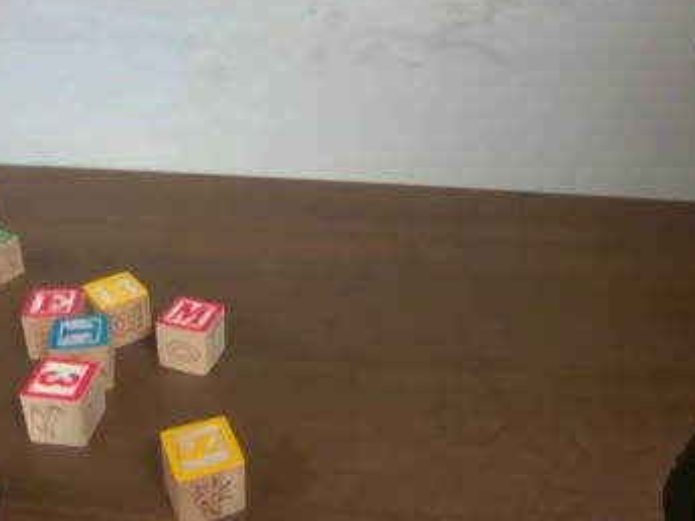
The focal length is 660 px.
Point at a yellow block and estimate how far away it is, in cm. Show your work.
Position in the image: (201, 445)
Edges: (165, 457), (236, 440)
Size in pixels = sqrt((236 - 165)**2 + (457 - 440)**2) = 73 px
Physical size ~ 3.1 cm
Distance from the camera = focal length * physical size / size in pixels = 660 * 3.1 / 73 = 28.0 cm
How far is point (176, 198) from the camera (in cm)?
57.9
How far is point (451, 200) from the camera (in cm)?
59.6
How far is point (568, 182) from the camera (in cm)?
61.8
